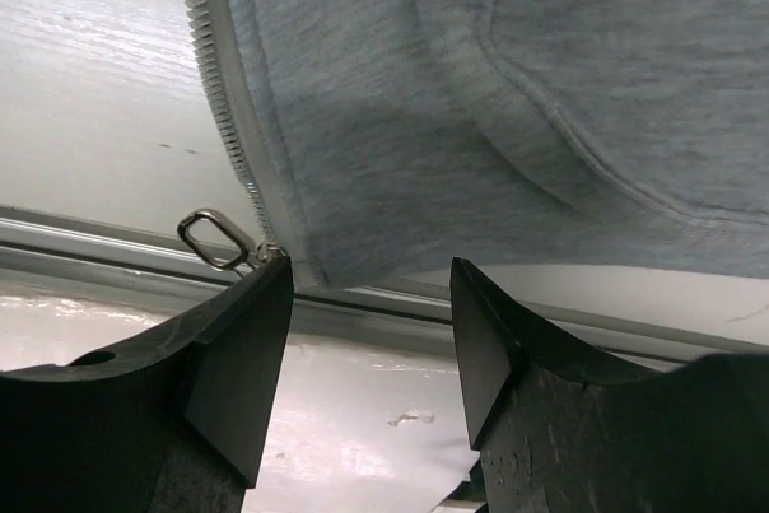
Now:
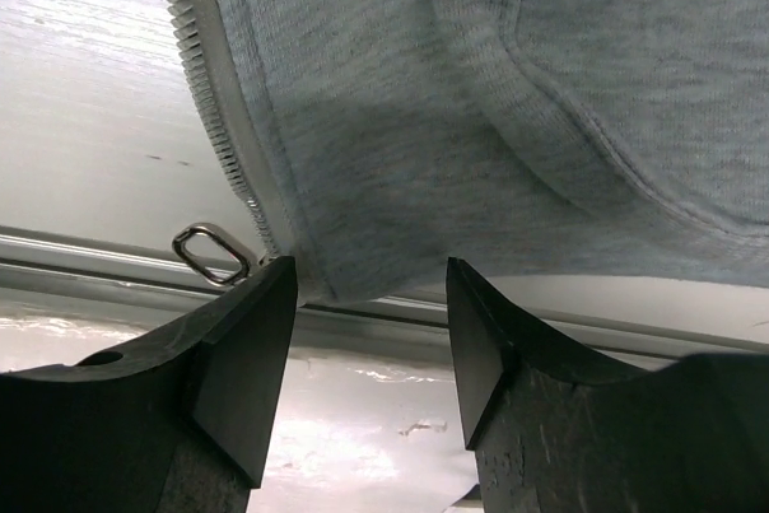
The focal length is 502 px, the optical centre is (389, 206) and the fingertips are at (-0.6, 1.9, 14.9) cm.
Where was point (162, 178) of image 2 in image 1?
[170, 165]
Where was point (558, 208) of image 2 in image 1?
[533, 196]
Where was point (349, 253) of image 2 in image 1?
[341, 240]
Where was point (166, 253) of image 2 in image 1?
[171, 237]
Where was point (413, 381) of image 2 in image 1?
[401, 370]
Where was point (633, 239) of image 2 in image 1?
[601, 226]
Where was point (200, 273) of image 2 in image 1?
[202, 257]
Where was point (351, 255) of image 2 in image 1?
[344, 241]
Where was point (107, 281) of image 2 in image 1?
[114, 269]
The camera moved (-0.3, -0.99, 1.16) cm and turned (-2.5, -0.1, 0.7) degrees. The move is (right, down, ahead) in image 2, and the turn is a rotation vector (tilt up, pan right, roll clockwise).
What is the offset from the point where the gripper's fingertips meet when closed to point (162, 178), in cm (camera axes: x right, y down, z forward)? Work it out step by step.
Match in image 1: (170, 165)
Lens distortion: small
Without the rotation = (170, 165) rotated by (2.5, 0.1, -0.7) degrees = (169, 146)
Shift in y = 146 - 178 = -32 px
Pixels from centre = 146 - 206 = -60 px
Depth = (focal length · move down - pixels from centre · move ahead) / shift = (502 · (-0.99) - (-60) · 1.16) / (-32) = (-496.98 - (-69.6)) / (-32) = -427.38 / (-32) = 13.4 cm
Right of the camera = (x - centre x) · depth / focal length = (162 - 389) · 13.4 / 502 = -6.1 cm
Down from the camera = (y - centre y) · depth / focal length = (178 - 206) · 13.4 / 502 = -0.7 cm
From the fingertips = (right, down, depth) - fingertips = (-6.1, -0.7, 13.4) - (-0.6, 1.9, 14.9) = (-5.5, -2.6, -1.5) cm
Would closing now pinch that exact spot? no
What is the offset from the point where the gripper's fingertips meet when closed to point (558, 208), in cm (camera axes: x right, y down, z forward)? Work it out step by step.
Match in image 1: (533, 196)
Lens distortion: small
Without the rotation = (533, 196) rotated by (2.5, 0.1, -0.7) degrees = (534, 172)
Shift in y = 172 - 208 = -36 px
Pixels from centre = 172 - 206 = -34 px
Depth = (focal length · move down - pixels from centre · move ahead) / shift = (502 · (-0.99) - (-34) · 1.16) / (-36) = (-496.98 - (-39.44)) / (-36) = -457.54 / (-36) = 12.7 cm
Right of the camera = (x - centre x) · depth / focal length = (558 - 389) · 12.7 / 502 = 4.3 cm
Down from the camera = (y - centre y) · depth / focal length = (208 - 206) · 12.7 / 502 = 0.1 cm
From the fingertips = (right, down, depth) - fingertips = (4.3, 0.1, 12.7) - (-0.6, 1.9, 14.9) = (4.9, -1.8, -2.2) cm
Would closing now pinch that exact spot? no
